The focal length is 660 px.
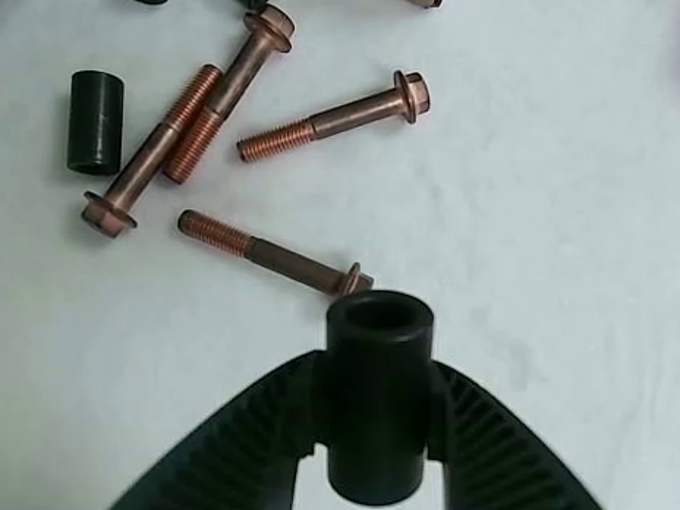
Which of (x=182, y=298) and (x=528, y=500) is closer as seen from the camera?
(x=528, y=500)

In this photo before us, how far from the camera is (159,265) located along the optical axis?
25.1 centimetres

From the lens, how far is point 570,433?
0.244 m

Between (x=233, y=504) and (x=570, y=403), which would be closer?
(x=233, y=504)

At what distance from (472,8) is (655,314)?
0.143 metres

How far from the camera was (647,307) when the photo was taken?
252mm

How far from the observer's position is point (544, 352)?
0.248 m

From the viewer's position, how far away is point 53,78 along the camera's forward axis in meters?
0.261

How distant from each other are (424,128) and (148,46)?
110 millimetres

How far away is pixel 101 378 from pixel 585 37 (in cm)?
23.0

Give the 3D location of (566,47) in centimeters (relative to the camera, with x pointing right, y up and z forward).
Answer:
(9.3, 8.5, 26.7)

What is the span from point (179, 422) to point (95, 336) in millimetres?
43

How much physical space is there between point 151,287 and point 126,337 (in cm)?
2.0

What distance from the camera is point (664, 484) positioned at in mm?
241

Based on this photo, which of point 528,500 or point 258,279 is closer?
point 528,500

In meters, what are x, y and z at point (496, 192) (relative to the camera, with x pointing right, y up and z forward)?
(0.062, 0.025, 0.258)

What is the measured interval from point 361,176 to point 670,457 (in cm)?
16.2

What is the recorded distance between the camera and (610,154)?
0.856 feet

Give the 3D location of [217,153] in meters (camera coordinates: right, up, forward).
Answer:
(-0.046, 0.039, 0.258)

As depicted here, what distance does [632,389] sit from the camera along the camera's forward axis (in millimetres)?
247

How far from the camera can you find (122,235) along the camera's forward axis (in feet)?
0.828
